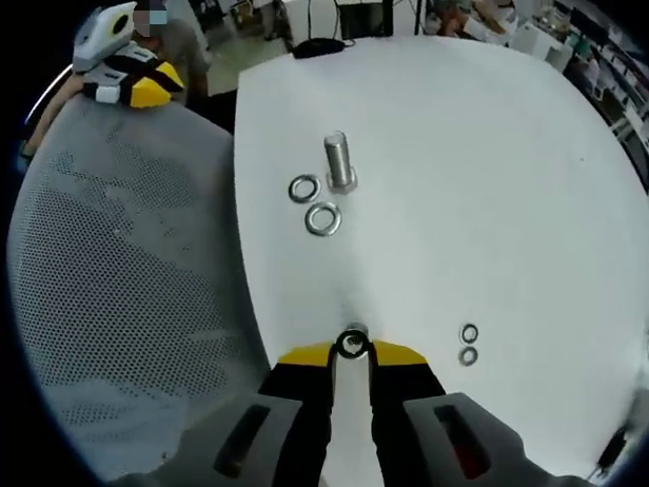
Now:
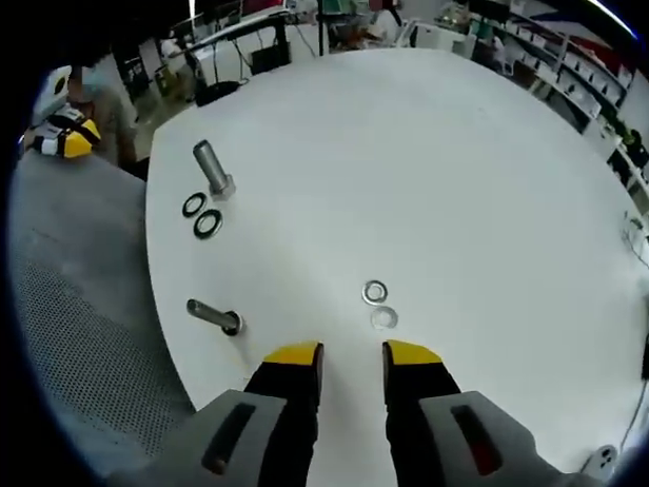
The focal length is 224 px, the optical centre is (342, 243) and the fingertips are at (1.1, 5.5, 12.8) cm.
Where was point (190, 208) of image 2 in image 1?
[298, 191]
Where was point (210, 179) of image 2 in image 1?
[332, 171]
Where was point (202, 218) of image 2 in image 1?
[316, 210]
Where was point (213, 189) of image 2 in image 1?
[334, 181]
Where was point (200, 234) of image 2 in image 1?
[313, 229]
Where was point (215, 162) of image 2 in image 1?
[345, 155]
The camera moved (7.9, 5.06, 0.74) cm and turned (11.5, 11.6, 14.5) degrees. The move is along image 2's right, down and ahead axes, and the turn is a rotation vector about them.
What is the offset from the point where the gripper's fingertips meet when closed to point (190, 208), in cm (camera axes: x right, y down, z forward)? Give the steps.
In image 1: (298, 191)
Lens distortion: too large to triangulate
Depth ≈ 21.5 cm
Right of the camera ≈ -17.9 cm
Down from the camera ≈ -4.2 cm
From the fingertips = (right, down, depth) - fingertips = (-17.9, -4.2, 21.5) - (1.1, 5.5, 12.8) = (-19.0, -9.7, 8.7) cm
Between the fingers? no
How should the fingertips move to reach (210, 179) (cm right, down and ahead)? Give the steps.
In image 1: (332, 171)
Lens distortion: too large to triangulate
Depth ≈ 19.7 cm
Right of the camera ≈ -13.9 cm
Down from the camera ≈ -6.7 cm
From the fingertips = (right, down, depth) - fingertips = (-13.9, -6.7, 19.7) - (1.1, 5.5, 12.8) = (-15.0, -12.2, 6.9) cm
Between the fingers? no
